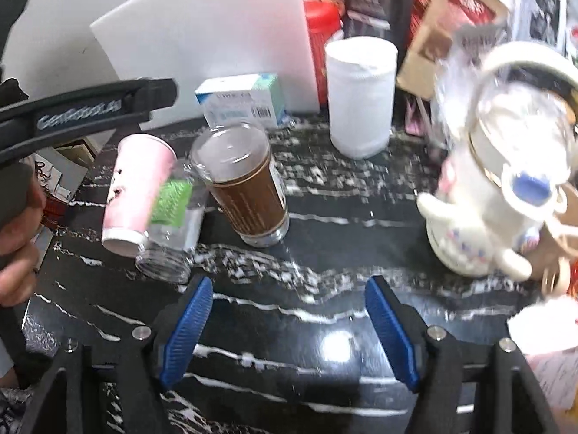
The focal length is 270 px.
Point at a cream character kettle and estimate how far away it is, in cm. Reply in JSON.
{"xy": [510, 162], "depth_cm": 11.1}
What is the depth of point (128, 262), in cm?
29.1
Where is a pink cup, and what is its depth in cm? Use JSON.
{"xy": [146, 160], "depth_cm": 29.1}
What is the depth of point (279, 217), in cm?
24.8
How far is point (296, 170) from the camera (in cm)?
32.9
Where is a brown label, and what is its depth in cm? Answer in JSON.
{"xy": [252, 203], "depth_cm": 21.2}
